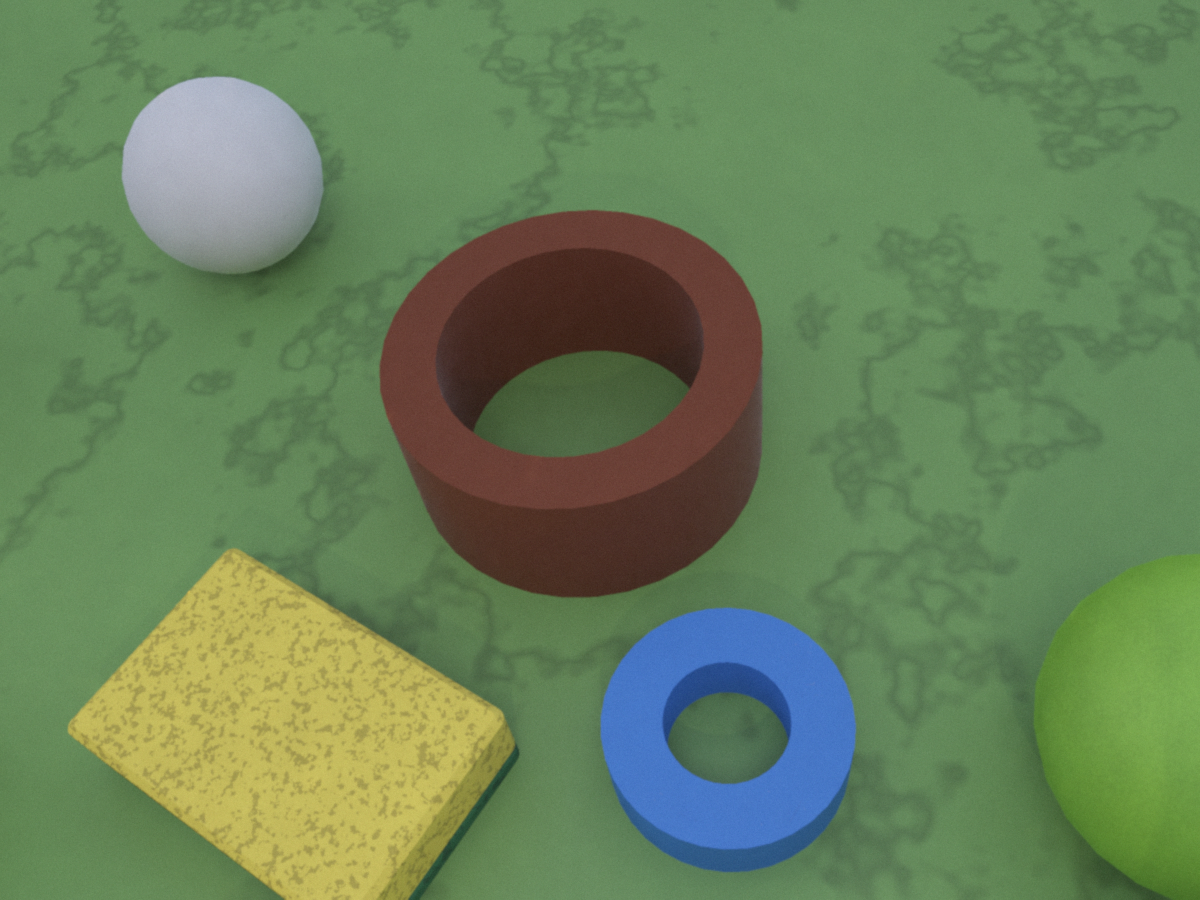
I'm checking: the sponge at pixel (299, 739) further than 9 in from the camera?
(a) Yes
(b) No
(a)

What's the depth of the spot at pixel (611, 768) in this frame?
(a) 4.1 in
(b) 11.5 in
(c) 19.3 in
(d) 6.9 in
(b)

How far away from the viewer does the ball at pixel (222, 175) sit?
(a) 15.1 in
(b) 8.1 in
(c) 4.3 in
(a)

